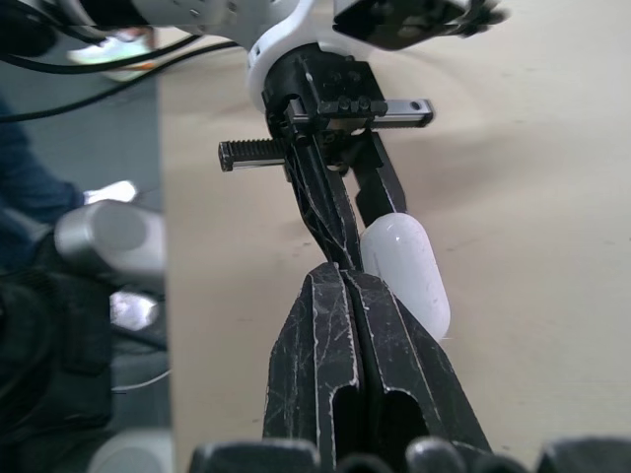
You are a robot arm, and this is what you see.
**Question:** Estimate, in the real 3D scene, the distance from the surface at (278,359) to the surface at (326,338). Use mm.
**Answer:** Around 9mm

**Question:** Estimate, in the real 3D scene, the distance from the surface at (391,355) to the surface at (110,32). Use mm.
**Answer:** Around 268mm

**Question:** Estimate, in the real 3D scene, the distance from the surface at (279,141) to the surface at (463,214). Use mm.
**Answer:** Around 113mm

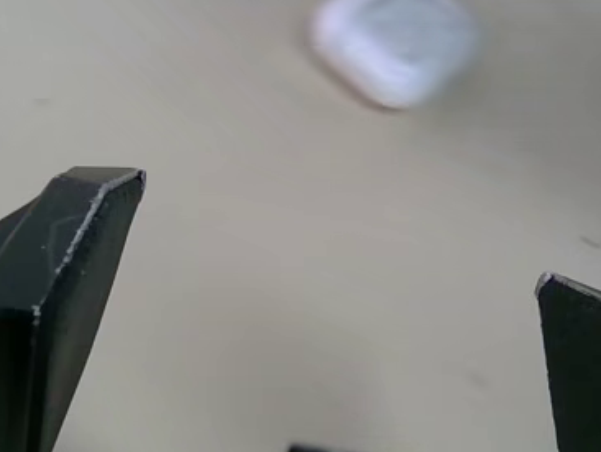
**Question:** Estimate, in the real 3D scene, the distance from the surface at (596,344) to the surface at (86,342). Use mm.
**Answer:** Around 67mm

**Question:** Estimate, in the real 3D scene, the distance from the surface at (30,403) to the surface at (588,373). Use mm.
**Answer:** Around 71mm

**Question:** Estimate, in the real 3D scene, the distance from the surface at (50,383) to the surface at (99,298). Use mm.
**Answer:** Around 17mm

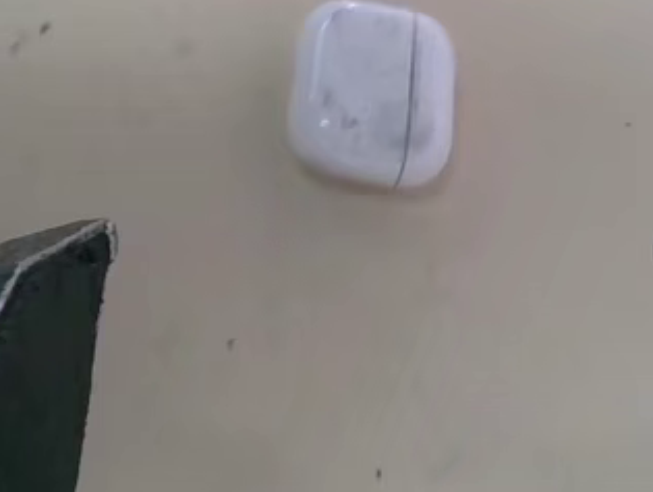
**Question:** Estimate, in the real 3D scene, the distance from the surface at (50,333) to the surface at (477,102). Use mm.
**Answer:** Around 163mm

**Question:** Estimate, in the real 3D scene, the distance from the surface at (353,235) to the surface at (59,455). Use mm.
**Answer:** Around 125mm

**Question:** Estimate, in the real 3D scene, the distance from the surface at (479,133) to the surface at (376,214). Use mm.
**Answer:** Around 39mm

